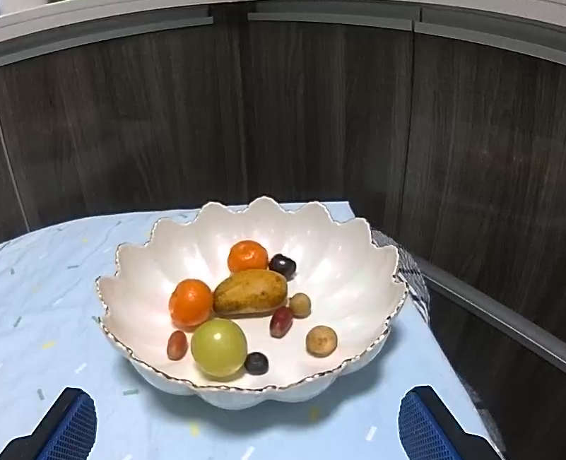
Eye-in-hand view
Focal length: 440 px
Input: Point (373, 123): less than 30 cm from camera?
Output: No
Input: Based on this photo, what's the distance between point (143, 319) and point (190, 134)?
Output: 46 cm
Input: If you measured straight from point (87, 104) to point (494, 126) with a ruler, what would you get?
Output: 58 cm
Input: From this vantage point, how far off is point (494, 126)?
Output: 44 cm
